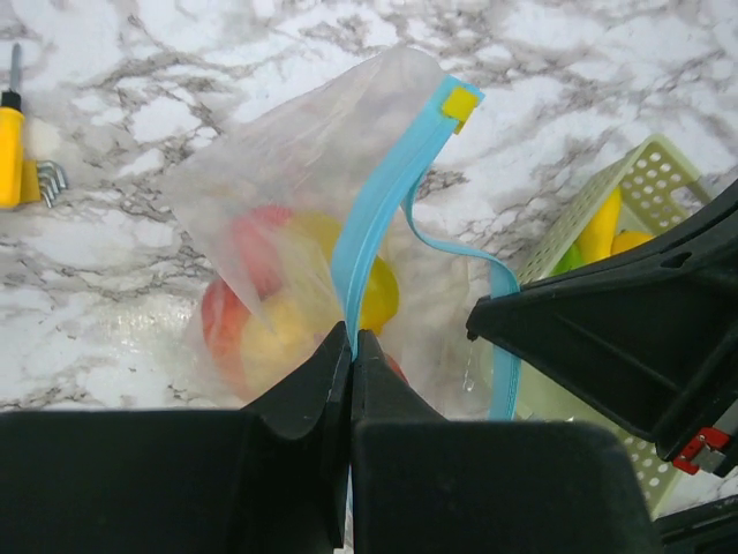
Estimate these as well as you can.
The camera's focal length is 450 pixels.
Looking through the camera, the spot at pixel <529, 20> is about fifty centimetres away.
Looking through the camera, the spot at pixel <155, 106> is about forty centimetres away.
Looking through the camera, the spot at pixel <174, 448> is about three centimetres away.
Looking through the camera, the spot at pixel <171, 448> is about three centimetres away.
